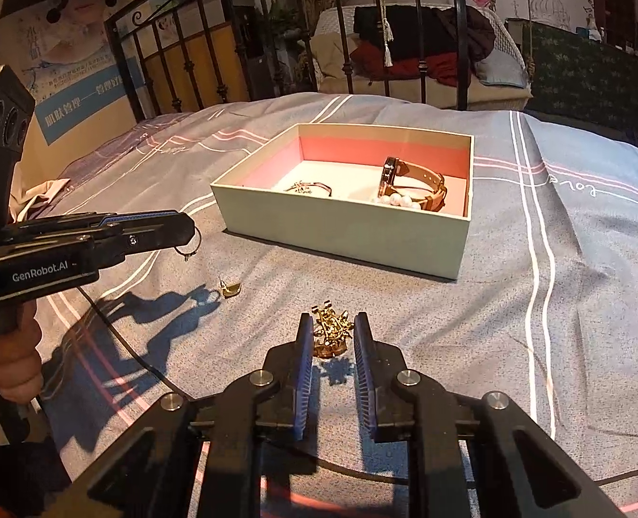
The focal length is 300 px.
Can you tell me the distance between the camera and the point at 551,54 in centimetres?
123.0

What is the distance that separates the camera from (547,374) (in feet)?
0.37

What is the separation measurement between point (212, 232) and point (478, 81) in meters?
1.39

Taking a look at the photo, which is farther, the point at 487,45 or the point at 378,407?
the point at 487,45

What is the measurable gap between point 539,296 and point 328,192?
0.21 m

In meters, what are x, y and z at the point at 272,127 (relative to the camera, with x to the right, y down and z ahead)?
(-0.074, -0.202, 0.421)

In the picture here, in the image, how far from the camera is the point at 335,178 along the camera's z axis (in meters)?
0.30

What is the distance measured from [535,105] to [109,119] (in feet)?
8.67

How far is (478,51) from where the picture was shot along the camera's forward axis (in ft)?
3.43

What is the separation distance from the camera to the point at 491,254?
18.6cm

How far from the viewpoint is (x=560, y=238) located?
0.17 metres

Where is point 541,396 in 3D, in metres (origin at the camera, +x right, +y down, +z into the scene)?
(0.111, 0.071, 0.105)

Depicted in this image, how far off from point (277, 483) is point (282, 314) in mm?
103

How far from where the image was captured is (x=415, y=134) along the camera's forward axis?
10.38 inches

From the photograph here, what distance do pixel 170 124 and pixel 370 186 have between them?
630 millimetres

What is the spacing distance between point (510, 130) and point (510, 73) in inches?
44.62

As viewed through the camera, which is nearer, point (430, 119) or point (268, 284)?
point (268, 284)

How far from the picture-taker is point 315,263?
8.34 inches

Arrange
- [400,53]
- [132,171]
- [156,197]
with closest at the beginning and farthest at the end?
[156,197] → [132,171] → [400,53]

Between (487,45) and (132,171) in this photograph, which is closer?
(132,171)

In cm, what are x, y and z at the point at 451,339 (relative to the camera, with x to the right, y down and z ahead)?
(7.1, 4.4, 14.4)

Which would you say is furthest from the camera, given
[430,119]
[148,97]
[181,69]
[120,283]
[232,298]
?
[148,97]

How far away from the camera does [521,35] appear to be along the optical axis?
1262mm
